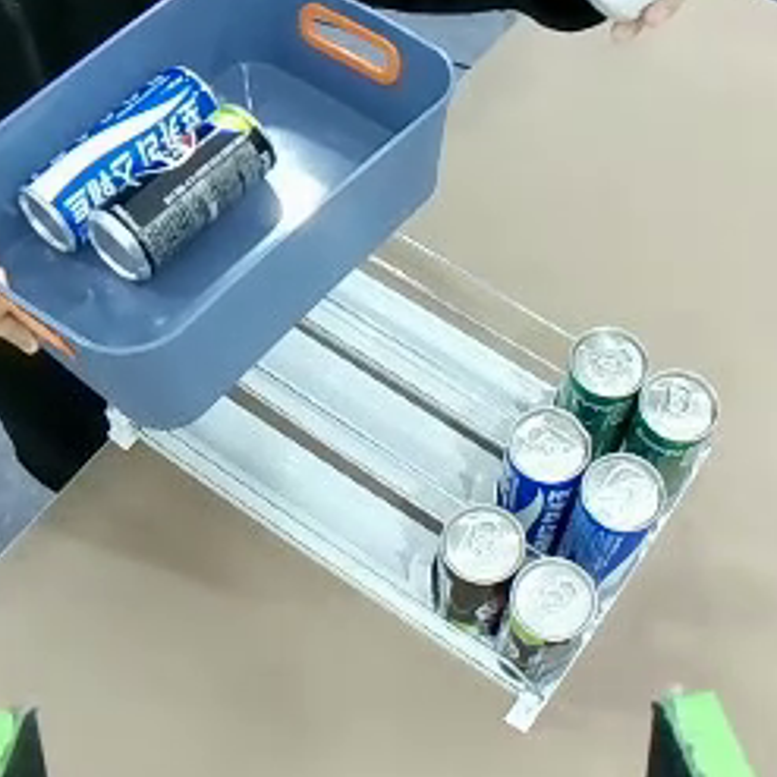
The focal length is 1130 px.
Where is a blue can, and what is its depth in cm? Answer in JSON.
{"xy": [139, 133], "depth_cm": 66.0}
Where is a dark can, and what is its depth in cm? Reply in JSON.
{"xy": [224, 158], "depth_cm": 65.0}
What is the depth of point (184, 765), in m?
0.732
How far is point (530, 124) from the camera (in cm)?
99.1
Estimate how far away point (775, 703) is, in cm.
73.6
